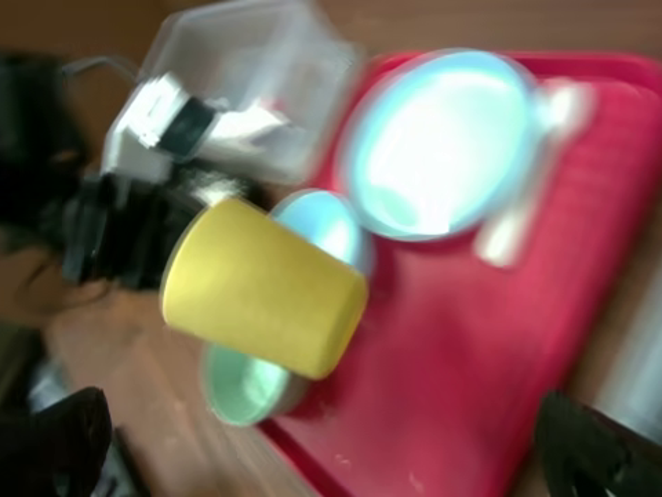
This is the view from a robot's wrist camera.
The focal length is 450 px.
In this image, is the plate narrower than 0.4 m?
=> yes
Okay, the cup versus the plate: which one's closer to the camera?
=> The cup, it seems.
